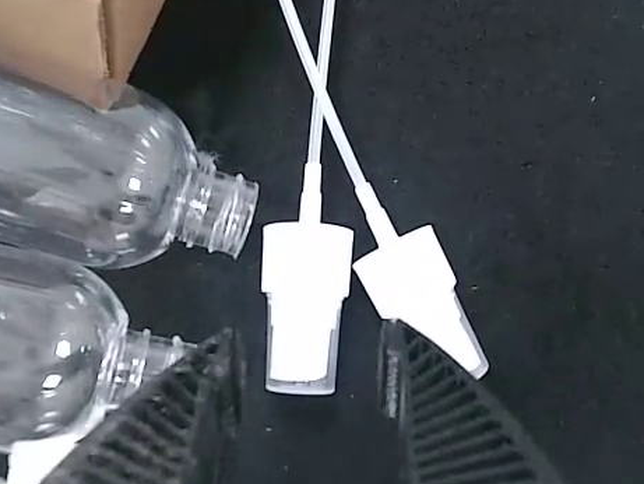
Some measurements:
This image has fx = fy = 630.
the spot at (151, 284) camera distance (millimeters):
160
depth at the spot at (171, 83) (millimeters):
173
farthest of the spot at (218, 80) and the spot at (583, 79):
spot at (583, 79)
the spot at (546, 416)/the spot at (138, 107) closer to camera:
spot at (138, 107)
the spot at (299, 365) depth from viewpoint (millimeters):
160
